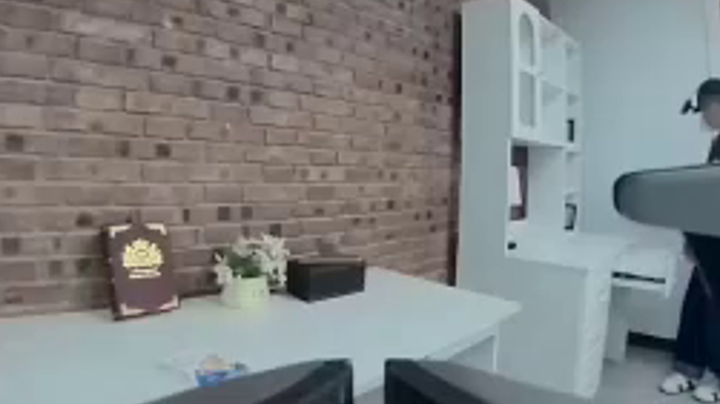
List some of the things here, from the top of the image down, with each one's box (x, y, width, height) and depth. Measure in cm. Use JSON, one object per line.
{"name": "brown book", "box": [103, 223, 75, 98], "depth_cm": 96.4}
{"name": "black box", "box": [287, 258, 77, 46], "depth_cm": 115.3}
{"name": "white flower pot", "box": [221, 275, 49, 34], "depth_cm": 106.9}

